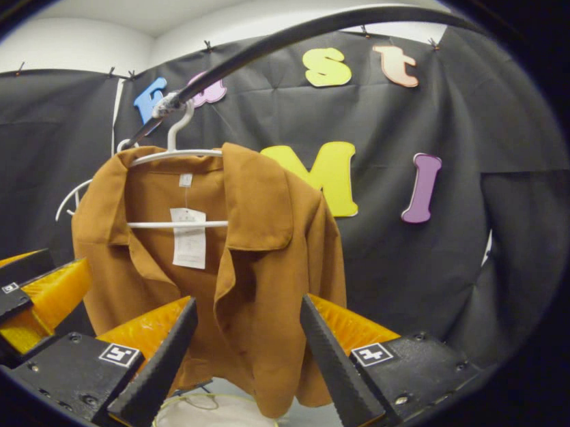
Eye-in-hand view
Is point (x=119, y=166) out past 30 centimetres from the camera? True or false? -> False
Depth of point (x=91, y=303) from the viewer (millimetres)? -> 207 millimetres, roughly.
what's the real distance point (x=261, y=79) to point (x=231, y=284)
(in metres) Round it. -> It's about 0.91 metres.
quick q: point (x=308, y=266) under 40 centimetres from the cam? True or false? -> True
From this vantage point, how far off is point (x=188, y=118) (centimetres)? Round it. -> 22 centimetres.
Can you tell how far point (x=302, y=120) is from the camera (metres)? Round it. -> Roughly 0.74 metres from the viewpoint.
